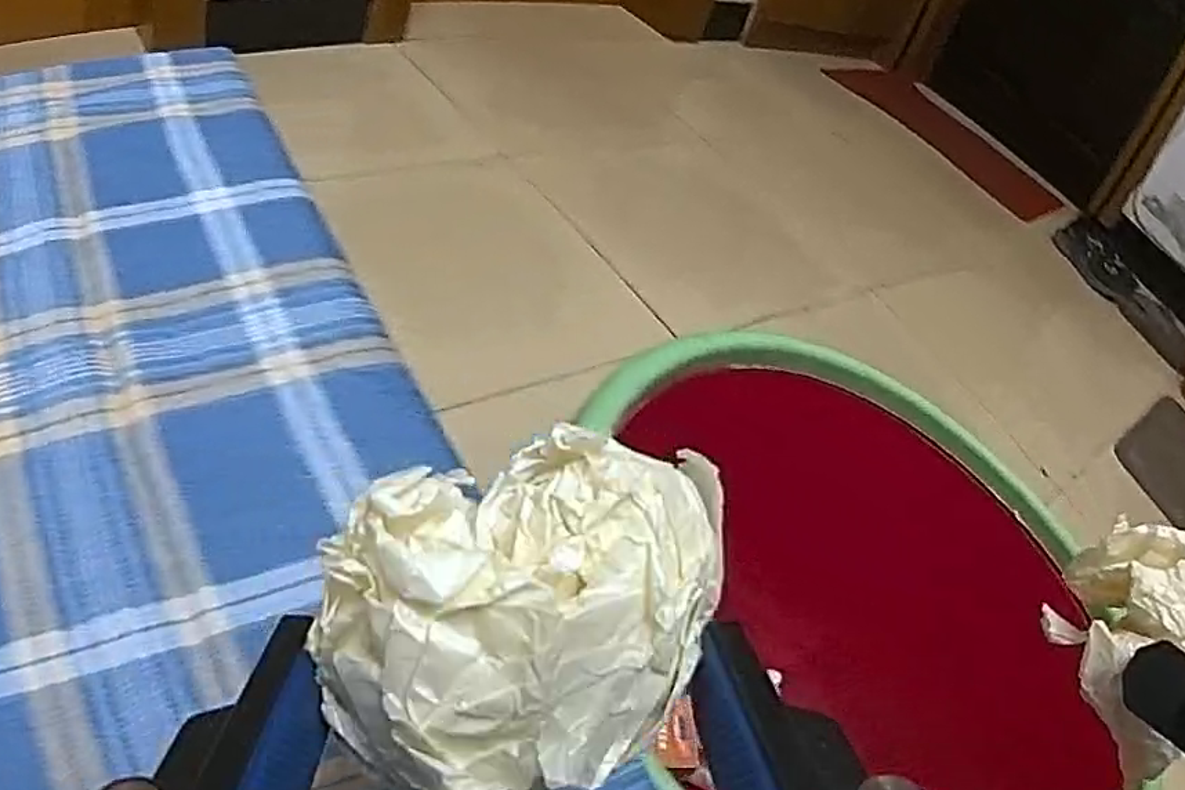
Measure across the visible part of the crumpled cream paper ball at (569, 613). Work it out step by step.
Physical size ≈ 5.7 cm
Edge pixels: (322, 686), (722, 569)
Size in pixels = √((722 - 322)² + (686 - 569)²) = 417 px
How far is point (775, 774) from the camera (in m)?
0.082
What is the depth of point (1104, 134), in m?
2.016
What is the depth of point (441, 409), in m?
1.005
